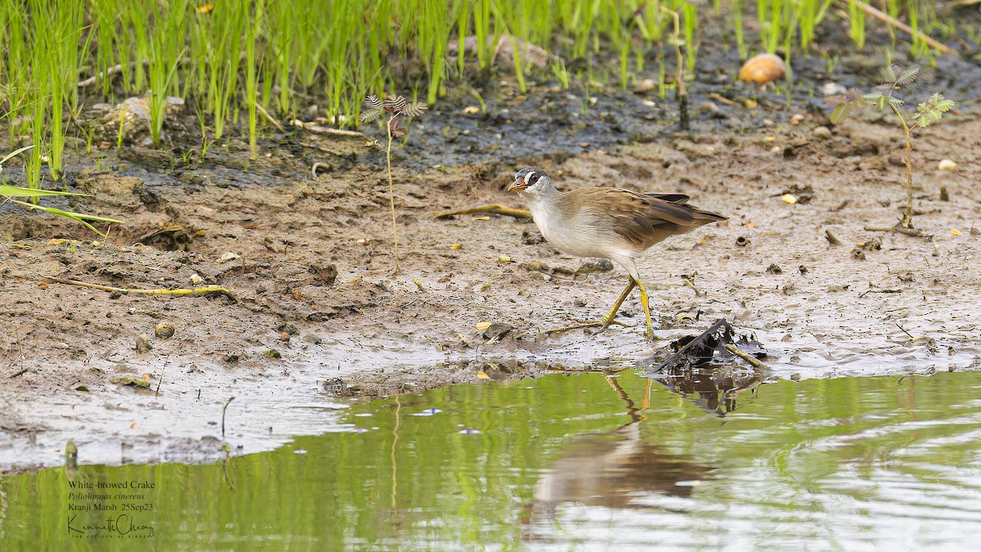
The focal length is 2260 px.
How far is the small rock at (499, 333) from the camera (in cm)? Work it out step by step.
Opposite edges: (484, 331), (509, 332)
Actual span ≈ 12.5 cm
Span in the image = √((509 - 484)² + (332 - 331)²) = 25 px
Distance from the camera = focal length × actual span / span in the image = 2260 × 12.5 / 25 = 1130.0 cm
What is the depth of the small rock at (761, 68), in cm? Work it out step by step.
Opposite edges: (738, 77), (784, 62)
Actual span ≈ 38.5 cm
Span in the image = √((784 - 738)² + (77 - 62)²) = 48 px
Distance from the camera = focal length × actual span / span in the image = 2260 × 38.5 / 48 = 1812.7 cm
